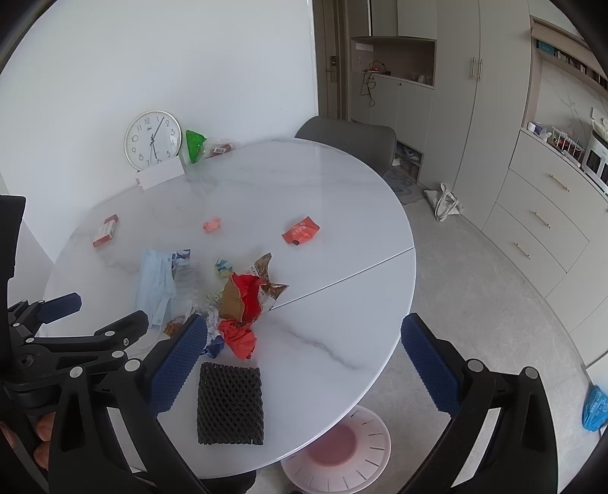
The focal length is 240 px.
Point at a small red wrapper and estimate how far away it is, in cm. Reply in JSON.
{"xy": [307, 228], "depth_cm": 49.9}
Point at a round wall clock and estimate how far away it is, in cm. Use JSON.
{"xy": [152, 139], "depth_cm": 70.5}
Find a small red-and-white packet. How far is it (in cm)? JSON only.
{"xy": [106, 230], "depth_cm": 57.7}
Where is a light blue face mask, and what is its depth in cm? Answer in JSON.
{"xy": [157, 285], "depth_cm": 44.4}
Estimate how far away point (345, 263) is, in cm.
46.0
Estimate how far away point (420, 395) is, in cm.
84.2
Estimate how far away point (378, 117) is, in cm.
209.6
